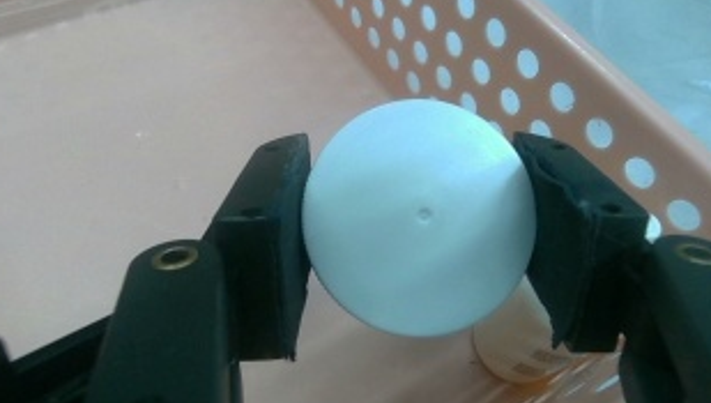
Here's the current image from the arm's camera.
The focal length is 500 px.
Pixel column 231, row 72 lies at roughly 22.6cm from the camera.
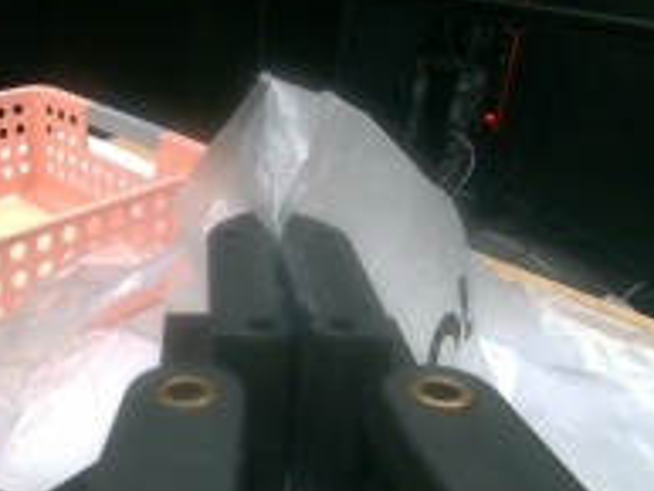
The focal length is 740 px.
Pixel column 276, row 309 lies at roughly 8.7cm from the camera.
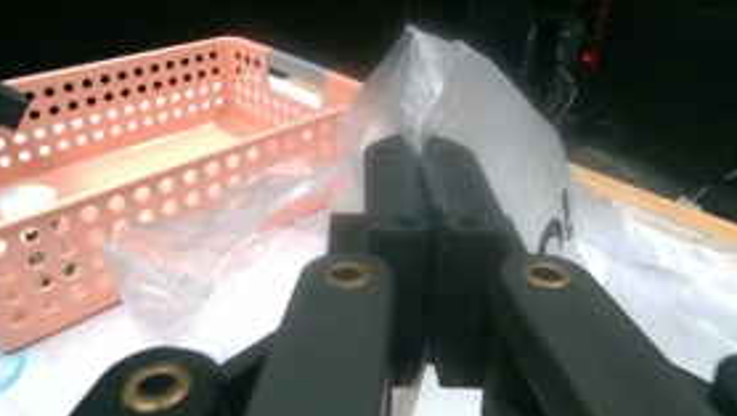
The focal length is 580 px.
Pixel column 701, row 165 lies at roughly 168.3cm from the camera.
